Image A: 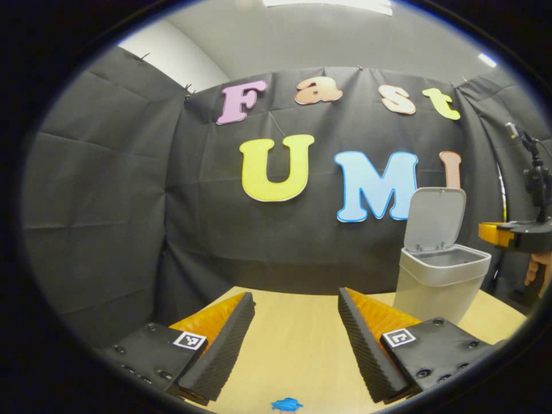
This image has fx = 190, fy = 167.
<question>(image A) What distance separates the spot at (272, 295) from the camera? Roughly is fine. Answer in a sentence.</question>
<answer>From where the picture was taken, the spot at (272, 295) is about 739 millimeters away.</answer>
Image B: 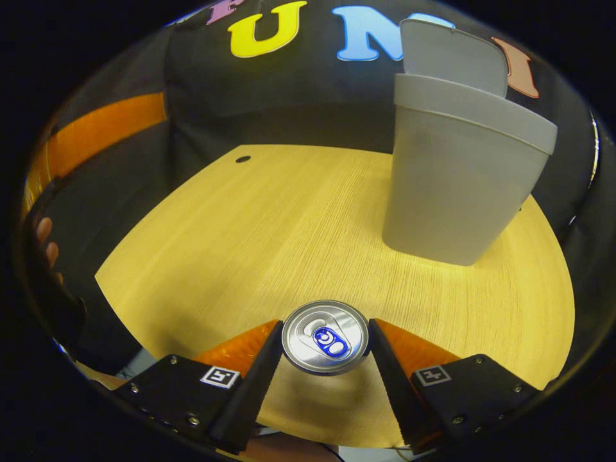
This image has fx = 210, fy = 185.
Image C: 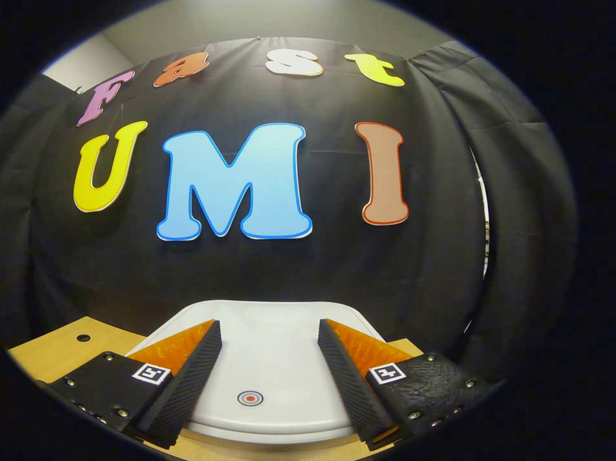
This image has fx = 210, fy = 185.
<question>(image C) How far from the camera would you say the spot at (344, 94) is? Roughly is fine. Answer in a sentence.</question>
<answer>The distance from the camera to the spot at (344, 94) comes out to 455 millimeters.</answer>
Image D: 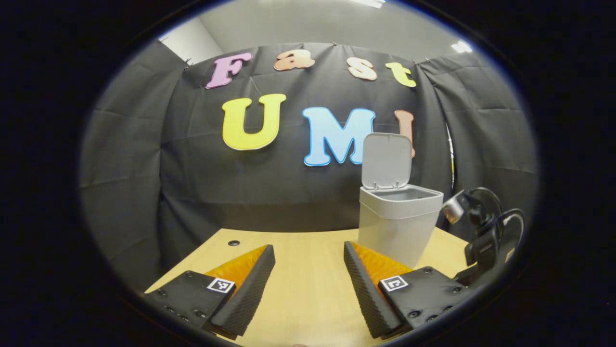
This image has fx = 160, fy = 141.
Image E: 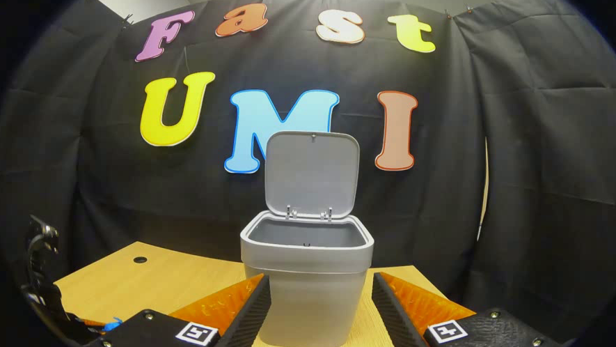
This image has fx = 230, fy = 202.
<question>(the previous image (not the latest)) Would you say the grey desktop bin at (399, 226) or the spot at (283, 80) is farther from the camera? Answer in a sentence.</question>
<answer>When the grey desktop bin at (399, 226) and the spot at (283, 80) are compared by camera distance, the farther is the spot at (283, 80).</answer>
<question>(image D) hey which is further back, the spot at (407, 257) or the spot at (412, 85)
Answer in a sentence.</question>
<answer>Of the spot at (407, 257) and the spot at (412, 85), the one with the larger depth is the spot at (412, 85).</answer>
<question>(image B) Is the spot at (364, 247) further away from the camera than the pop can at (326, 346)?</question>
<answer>yes</answer>
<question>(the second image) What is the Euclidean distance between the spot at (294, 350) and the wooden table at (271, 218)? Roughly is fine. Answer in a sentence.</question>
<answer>The wooden table at (271, 218) lies at a distance from the spot at (294, 350) of about 297 millimeters.</answer>
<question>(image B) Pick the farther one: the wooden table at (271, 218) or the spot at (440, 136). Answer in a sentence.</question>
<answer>Between the wooden table at (271, 218) and the spot at (440, 136), the greater distance from the camera belongs to the wooden table at (271, 218).</answer>
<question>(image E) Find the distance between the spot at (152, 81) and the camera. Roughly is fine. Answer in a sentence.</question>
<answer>The photo places the spot at (152, 81) at a depth of 629 millimeters.</answer>
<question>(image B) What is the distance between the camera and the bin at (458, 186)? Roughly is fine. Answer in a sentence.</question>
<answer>The bin at (458, 186) has a depth from the camera of 186 millimeters.</answer>
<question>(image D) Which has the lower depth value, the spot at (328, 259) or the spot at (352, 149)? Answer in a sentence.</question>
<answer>The spot at (328, 259) and the spot at (352, 149) differ in depth, and the closer of them is the spot at (328, 259).</answer>
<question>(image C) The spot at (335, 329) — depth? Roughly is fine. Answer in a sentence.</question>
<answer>Looking through the camera, the spot at (335, 329) is about 131 millimeters away.</answer>
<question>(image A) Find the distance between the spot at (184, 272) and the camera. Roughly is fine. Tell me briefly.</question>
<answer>The scene depth at the spot at (184, 272) is 917 millimeters.</answer>
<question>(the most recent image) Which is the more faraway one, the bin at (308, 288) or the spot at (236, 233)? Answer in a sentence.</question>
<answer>Seen from the camera, of the bin at (308, 288) and the spot at (236, 233) the further one is the spot at (236, 233).</answer>
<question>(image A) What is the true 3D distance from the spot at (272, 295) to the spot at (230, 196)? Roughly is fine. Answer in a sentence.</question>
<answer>distance from the spot at (272, 295) to the spot at (230, 196) is roughly 554 millimeters</answer>
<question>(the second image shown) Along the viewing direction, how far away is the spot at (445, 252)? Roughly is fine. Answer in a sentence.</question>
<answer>In camera coordinates, the spot at (445, 252) has a depth of 260 millimeters.</answer>
